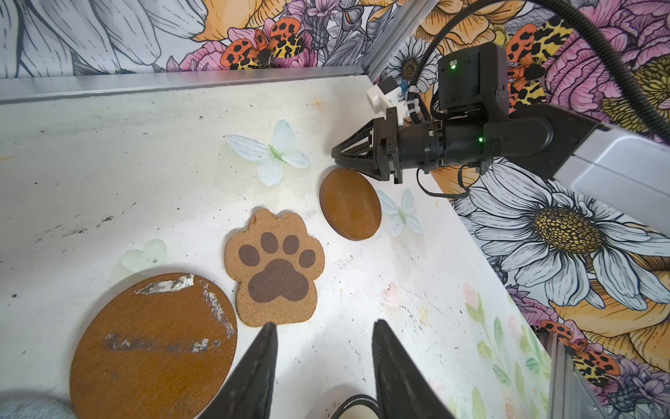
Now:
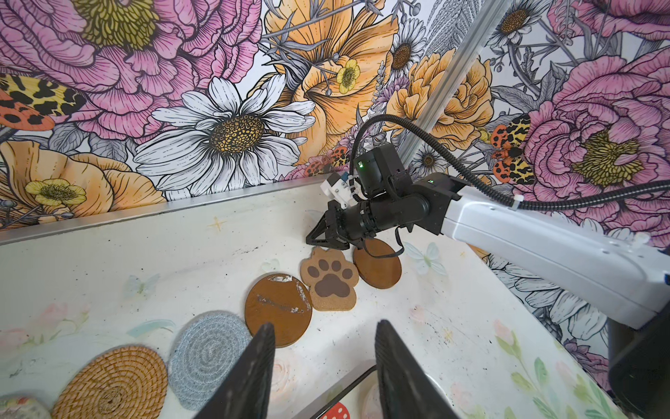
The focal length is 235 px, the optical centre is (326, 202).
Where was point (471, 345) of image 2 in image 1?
[445, 322]
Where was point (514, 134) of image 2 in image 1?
[543, 43]
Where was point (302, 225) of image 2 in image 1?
[216, 163]
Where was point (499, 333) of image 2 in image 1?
[468, 299]
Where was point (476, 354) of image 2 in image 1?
[449, 332]
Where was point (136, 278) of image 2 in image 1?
out of view
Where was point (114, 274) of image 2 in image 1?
out of view
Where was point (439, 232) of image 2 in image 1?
moved
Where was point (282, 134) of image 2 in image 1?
out of view
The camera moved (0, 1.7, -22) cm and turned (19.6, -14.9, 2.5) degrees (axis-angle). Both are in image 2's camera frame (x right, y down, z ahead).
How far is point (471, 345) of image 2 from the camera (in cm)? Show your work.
Match in image 1: (445, 322)
Lens distortion: small, but non-square pixels can throw off triangulation
Depth ≈ 45.4 cm
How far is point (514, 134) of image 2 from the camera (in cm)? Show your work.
Match in image 1: (543, 43)
Lens distortion: small, but non-square pixels can throw off triangulation
Depth ≈ 57.7 cm
